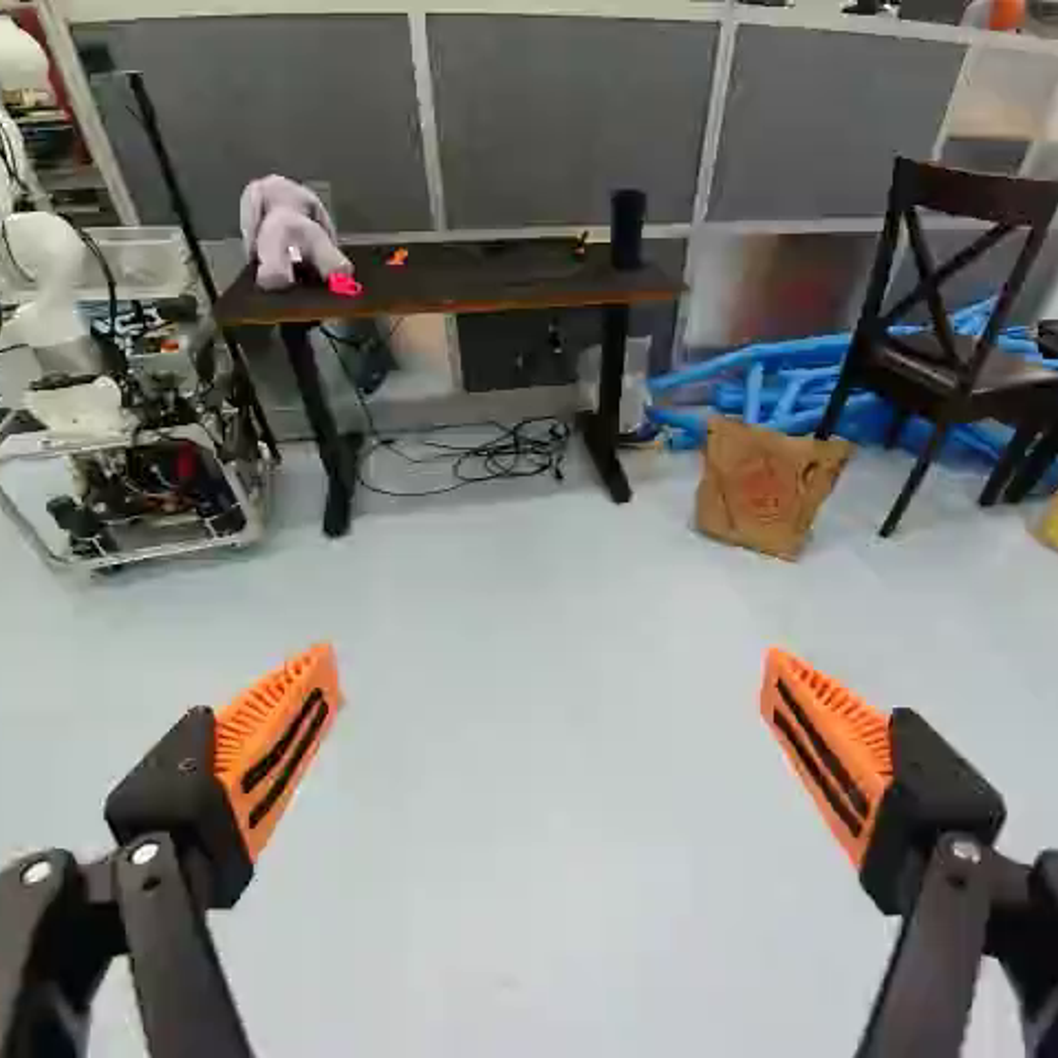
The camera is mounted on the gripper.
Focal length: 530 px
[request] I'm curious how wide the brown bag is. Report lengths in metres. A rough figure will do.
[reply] approximately 0.3m
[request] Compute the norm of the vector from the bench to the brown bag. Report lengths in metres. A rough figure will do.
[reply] approximately 0.9m
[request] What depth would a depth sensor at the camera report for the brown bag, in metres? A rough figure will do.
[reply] approximately 1.4m
